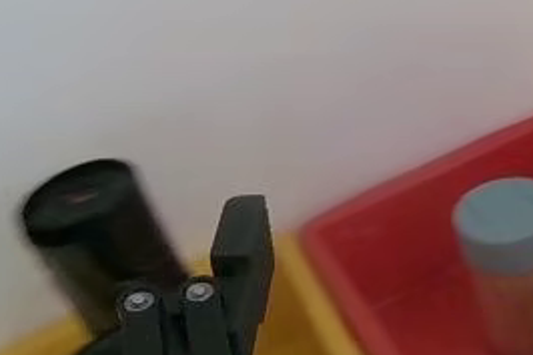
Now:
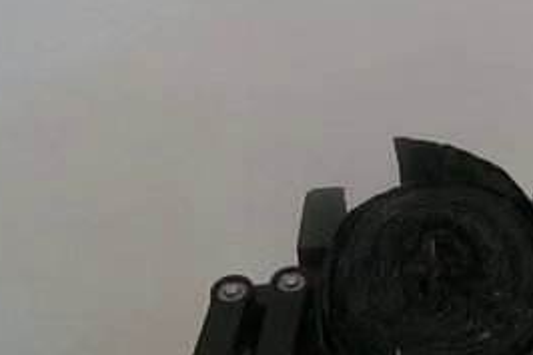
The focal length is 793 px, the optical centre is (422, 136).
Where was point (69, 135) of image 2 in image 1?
out of view
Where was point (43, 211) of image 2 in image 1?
out of view
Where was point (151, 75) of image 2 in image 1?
out of view
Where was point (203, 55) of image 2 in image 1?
out of view
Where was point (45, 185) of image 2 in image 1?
out of view
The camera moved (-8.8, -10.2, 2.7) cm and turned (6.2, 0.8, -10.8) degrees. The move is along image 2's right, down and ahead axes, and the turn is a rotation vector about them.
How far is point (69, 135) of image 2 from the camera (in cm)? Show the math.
Match in image 1: out of view, so can't triangulate
Depth by eye ≈ 28.3 cm
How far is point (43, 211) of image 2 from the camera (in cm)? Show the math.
Match in image 1: out of view, so can't triangulate
Depth by eye ≈ 28.6 cm
